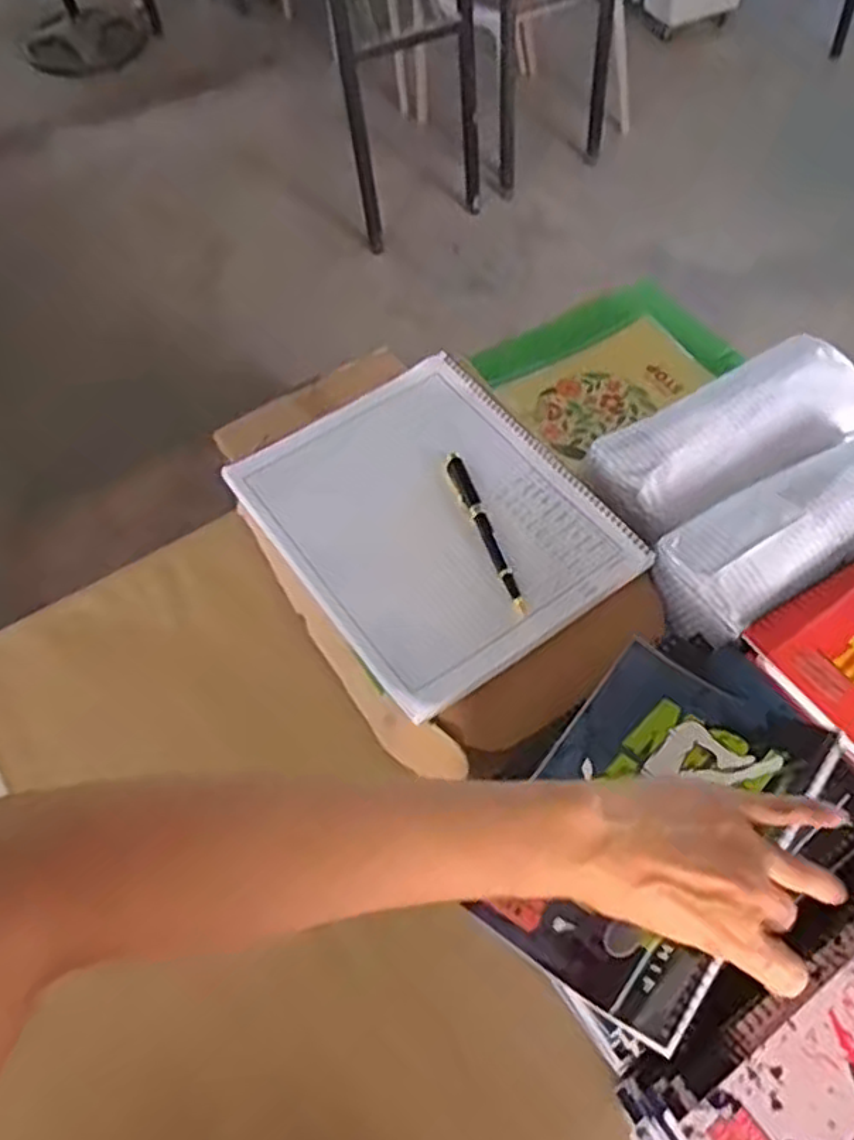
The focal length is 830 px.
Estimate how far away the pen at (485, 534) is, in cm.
60.6
